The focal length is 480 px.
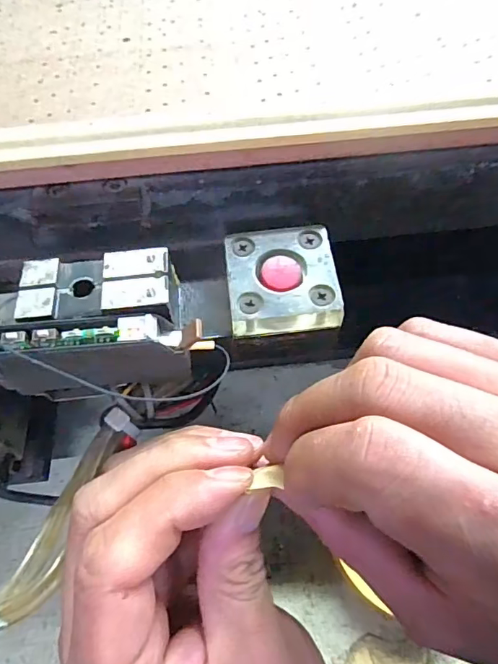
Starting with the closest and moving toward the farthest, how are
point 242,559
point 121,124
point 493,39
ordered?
1. point 242,559
2. point 121,124
3. point 493,39

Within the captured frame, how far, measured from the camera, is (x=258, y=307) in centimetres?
17.1

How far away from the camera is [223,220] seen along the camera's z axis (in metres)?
0.19

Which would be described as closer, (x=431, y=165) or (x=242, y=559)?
(x=242, y=559)

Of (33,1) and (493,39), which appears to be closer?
(493,39)

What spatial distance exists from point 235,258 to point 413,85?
0.10 m

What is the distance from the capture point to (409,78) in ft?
0.61

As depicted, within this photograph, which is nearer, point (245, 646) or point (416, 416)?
point (416, 416)

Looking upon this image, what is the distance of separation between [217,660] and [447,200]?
184mm

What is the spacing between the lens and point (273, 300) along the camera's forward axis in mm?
172

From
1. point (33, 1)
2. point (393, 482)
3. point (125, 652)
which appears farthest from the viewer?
point (33, 1)

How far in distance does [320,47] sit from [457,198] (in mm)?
85

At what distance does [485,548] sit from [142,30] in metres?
0.23

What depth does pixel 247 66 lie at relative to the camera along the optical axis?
194 millimetres

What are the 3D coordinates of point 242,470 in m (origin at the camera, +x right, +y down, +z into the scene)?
(-0.002, 0.042, 0.146)

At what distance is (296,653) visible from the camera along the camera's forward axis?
152 mm

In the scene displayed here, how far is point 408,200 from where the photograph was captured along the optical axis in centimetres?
19.4

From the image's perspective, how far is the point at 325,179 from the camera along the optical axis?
18.2 cm

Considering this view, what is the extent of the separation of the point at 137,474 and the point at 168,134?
119mm

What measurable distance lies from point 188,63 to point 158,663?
212 mm

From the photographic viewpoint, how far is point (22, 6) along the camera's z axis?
0.23 m

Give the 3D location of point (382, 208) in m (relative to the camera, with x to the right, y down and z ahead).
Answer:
(0.055, -0.050, 0.195)

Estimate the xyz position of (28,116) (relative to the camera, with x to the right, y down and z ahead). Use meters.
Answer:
(-0.083, -0.081, 0.180)
